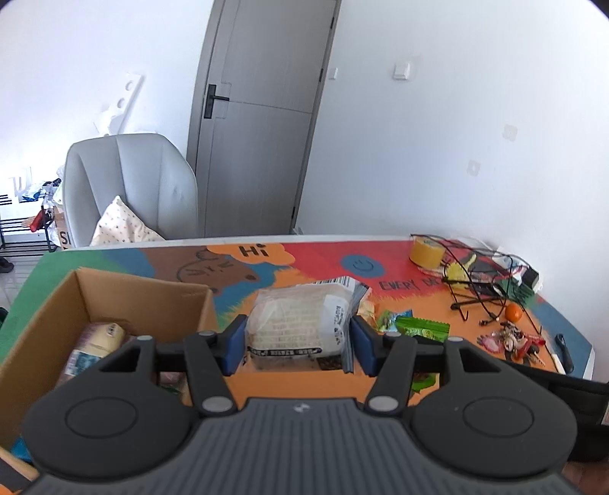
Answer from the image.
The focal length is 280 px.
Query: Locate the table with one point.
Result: (x=289, y=385)
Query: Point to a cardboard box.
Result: (x=79, y=289)
